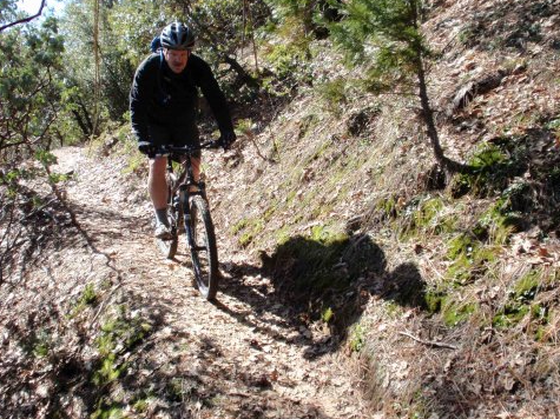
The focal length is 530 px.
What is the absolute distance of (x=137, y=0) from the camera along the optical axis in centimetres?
1058

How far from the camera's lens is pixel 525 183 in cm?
398

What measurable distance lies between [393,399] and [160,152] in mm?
3136

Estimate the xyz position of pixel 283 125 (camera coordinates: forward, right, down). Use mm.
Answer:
(8436, 49, -1341)

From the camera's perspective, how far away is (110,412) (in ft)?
12.8

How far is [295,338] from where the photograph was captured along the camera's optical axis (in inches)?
181

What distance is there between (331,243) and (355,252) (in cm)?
36

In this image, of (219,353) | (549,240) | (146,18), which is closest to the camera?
(549,240)

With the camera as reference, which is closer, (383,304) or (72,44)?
(383,304)

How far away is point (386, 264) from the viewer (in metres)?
4.45

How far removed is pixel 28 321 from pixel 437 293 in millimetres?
4562

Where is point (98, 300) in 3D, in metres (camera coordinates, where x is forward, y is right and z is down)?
(5.40, -1.89, 0.95)

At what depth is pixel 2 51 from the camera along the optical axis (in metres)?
4.73

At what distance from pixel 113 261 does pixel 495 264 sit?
13.9ft

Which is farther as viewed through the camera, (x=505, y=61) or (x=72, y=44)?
(x=72, y=44)

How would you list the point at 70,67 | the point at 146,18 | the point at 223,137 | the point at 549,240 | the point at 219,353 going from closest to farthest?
the point at 549,240 → the point at 219,353 → the point at 223,137 → the point at 146,18 → the point at 70,67

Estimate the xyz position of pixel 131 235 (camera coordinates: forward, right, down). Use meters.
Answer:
(7.70, -2.20, 0.39)

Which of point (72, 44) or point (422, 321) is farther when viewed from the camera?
point (72, 44)

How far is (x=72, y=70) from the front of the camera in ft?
63.9

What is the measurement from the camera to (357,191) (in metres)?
5.49

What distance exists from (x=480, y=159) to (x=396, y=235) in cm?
91

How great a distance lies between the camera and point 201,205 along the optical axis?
17.0 feet

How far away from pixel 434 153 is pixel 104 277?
368 centimetres
